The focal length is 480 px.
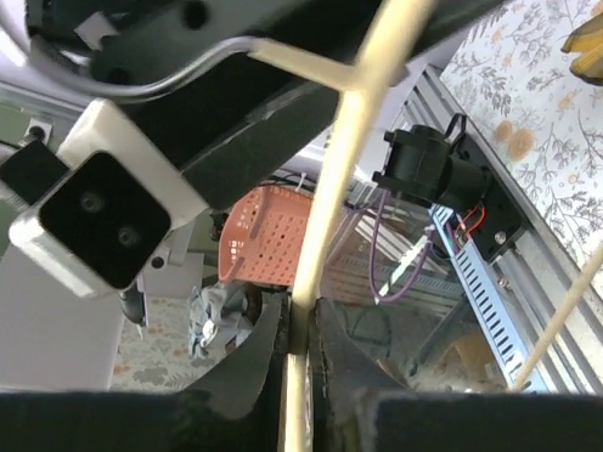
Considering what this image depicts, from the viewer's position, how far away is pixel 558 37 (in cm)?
54.6

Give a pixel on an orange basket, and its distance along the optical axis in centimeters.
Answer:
(266,231), 96.2 centimeters

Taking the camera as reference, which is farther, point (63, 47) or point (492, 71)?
point (492, 71)

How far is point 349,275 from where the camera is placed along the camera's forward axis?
3.088ft

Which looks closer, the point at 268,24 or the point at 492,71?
the point at 268,24

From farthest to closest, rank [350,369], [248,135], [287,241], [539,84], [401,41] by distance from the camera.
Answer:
[287,241]
[539,84]
[248,135]
[401,41]
[350,369]

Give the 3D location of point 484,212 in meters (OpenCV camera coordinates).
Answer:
(0.223, -0.017, 0.577)

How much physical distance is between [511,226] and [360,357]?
1.645 feet

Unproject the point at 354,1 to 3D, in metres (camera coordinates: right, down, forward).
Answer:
(0.015, -0.062, 0.131)

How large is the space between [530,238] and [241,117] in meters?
0.445

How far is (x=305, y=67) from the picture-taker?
117 millimetres

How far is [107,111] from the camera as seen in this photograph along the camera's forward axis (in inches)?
6.71

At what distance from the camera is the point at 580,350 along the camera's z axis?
16.79 inches

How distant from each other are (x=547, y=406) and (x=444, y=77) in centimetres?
78.9

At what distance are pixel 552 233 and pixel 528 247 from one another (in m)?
0.031

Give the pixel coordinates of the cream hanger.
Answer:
(368, 85)

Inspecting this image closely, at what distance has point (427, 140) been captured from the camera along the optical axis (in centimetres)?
53.4

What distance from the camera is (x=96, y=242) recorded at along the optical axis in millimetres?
168

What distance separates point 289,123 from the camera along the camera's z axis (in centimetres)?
15.1
